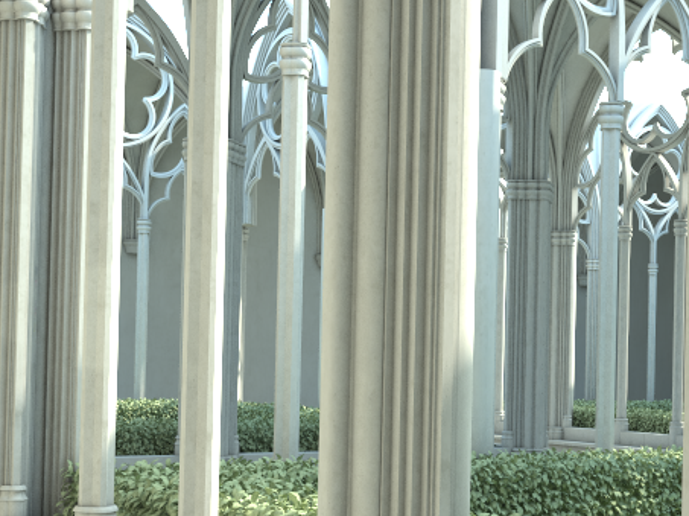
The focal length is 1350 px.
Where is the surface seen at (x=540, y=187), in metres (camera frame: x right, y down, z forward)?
(2.55, -0.91, 17.48)

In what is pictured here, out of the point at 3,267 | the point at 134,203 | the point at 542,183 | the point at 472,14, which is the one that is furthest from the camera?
the point at 134,203

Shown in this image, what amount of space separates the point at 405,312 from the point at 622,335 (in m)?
18.0

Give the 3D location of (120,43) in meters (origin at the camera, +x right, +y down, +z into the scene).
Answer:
(-1.27, -1.22, 7.91)

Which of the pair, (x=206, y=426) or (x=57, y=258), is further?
(x=57, y=258)

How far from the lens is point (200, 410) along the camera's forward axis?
21.7 ft

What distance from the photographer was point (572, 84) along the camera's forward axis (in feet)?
77.0

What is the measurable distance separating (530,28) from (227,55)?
11.1 m

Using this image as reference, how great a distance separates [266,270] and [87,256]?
876 inches

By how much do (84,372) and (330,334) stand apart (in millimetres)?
2986

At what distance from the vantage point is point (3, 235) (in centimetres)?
897

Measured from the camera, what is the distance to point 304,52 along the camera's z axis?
1044cm

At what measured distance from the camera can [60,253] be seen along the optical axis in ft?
30.2

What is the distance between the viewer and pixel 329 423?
5086 millimetres

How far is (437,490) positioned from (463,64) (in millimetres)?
1628

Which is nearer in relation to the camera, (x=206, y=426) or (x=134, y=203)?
(x=206, y=426)

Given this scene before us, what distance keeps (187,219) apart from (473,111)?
6.13ft

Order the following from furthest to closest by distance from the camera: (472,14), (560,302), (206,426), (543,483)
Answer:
(560,302) → (543,483) → (206,426) → (472,14)

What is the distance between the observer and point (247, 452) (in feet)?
51.7

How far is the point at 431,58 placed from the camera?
16.8 ft

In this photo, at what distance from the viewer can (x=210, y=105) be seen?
264 inches

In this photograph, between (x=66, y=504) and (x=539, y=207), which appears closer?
(x=66, y=504)

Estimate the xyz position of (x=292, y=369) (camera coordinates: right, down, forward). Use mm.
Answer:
(-389, 844, 10263)
